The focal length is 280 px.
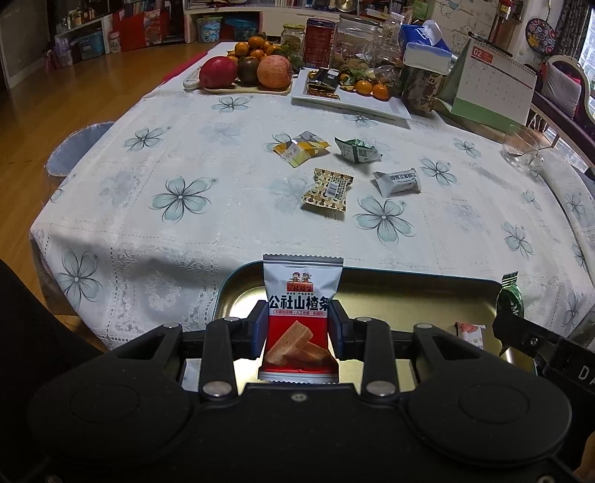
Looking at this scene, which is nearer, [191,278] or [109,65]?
[191,278]

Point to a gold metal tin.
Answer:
(409, 290)

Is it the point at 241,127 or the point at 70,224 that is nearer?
the point at 70,224

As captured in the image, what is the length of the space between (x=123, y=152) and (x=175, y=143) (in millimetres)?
92

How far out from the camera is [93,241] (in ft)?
0.867

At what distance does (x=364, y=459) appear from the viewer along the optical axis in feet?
0.130

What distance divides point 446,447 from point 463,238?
1.171 ft

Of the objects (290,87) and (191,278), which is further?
(290,87)

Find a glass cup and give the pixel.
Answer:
(524, 149)

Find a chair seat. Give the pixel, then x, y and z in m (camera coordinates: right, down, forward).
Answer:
(74, 149), at (-0.546, -0.226, 0.476)

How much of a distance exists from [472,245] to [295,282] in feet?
0.954

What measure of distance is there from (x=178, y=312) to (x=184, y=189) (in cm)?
15.4

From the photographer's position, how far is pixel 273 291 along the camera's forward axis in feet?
0.513

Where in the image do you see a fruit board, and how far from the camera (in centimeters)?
(248, 90), 51.0 centimeters

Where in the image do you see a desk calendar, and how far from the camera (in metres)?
[487, 82], 0.467 metres

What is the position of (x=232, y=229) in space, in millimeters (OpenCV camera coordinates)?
(-75, -15, 297)

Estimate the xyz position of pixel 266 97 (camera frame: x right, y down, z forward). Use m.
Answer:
(-0.069, -0.294, 0.505)

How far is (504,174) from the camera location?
47.4 centimetres

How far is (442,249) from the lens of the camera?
0.315 m

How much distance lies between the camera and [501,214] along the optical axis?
0.380 m

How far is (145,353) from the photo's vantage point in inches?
3.11

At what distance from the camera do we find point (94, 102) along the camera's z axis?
3.750ft
